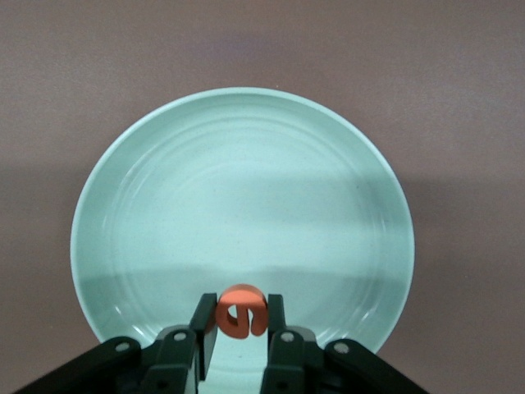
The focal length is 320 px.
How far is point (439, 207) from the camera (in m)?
0.206
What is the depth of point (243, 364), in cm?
21.4
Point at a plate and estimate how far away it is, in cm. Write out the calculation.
Position in the image: (235, 185)
Endpoints: (74, 214), (411, 221)
Apparent span = √((411 − 74)² + (221 − 214)²) = 337 px
True span ≈ 18.8 cm
Distance from the camera = focal length × true span ÷ apparent span = 320 × 18.8 ÷ 337 = 17.9 cm
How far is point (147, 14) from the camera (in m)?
0.181
